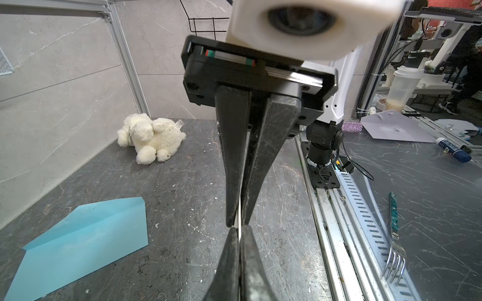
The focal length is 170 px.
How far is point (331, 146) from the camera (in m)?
0.446
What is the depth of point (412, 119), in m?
0.681
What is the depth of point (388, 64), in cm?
61.9
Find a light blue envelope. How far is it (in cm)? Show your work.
Location: (103, 231)
Edges: (59, 221), (86, 275)
Span in pixels = √((86 − 59)² + (275 − 221)²) = 60 px
True span ≈ 12.3 cm
Depth = focal length × true span ÷ span in pixels = 170 × 12.3 ÷ 60 = 34.9 cm
